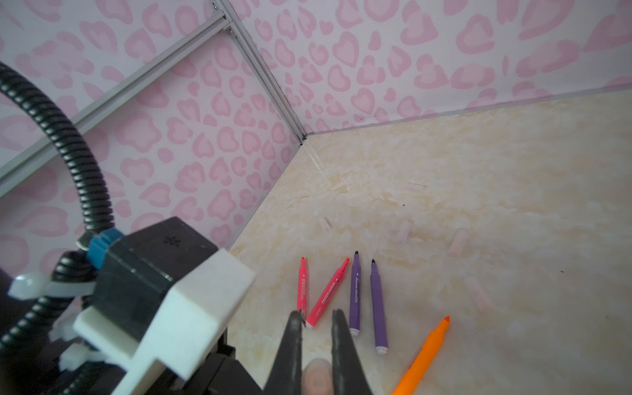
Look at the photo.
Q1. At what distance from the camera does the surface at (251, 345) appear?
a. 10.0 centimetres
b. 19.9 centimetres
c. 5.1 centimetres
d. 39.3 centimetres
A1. d. 39.3 centimetres

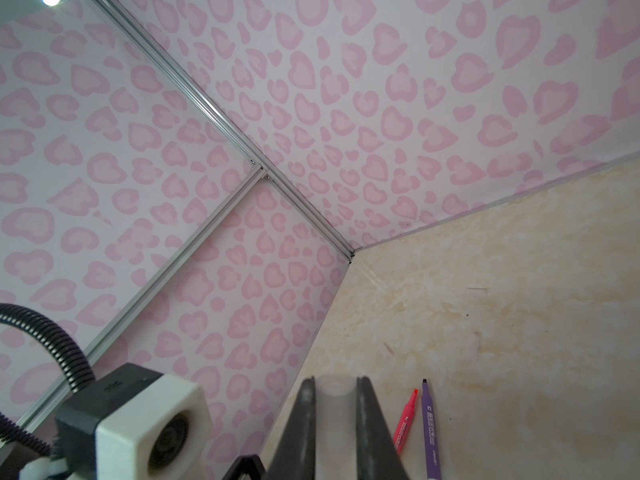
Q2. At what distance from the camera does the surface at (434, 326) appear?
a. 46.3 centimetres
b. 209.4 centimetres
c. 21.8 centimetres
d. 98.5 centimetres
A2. a. 46.3 centimetres

